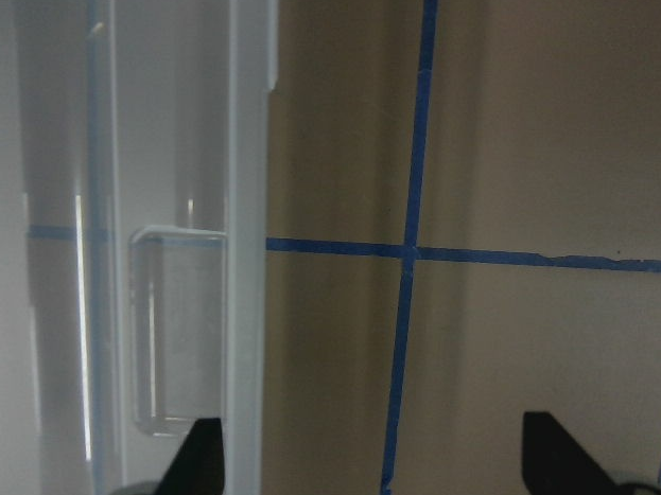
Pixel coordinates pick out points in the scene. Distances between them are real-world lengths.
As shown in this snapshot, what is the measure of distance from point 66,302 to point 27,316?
0.111ft

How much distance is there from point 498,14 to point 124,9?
26.9 cm

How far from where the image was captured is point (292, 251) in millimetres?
381

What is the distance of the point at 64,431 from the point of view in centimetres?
40.5

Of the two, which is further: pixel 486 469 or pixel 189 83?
pixel 486 469

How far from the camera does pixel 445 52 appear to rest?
356 millimetres

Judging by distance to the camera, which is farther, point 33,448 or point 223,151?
point 33,448

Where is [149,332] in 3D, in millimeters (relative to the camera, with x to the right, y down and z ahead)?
(-144, 67, 391)

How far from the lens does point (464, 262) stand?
383 millimetres

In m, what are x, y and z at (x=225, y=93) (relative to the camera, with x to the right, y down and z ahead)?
(-0.077, -0.113, 0.361)

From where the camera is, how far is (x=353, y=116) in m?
0.364

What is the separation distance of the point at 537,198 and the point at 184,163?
27.0cm

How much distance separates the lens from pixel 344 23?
0.353 m

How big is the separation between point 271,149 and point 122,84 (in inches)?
4.62

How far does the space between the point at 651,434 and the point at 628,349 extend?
0.264 ft

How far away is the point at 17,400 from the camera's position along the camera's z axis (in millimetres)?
398

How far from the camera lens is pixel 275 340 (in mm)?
393

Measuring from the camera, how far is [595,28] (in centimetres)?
35.3

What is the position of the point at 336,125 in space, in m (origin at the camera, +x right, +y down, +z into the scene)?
(0.005, -0.091, 0.365)

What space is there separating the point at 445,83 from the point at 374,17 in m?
0.070

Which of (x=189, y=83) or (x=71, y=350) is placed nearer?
(x=189, y=83)
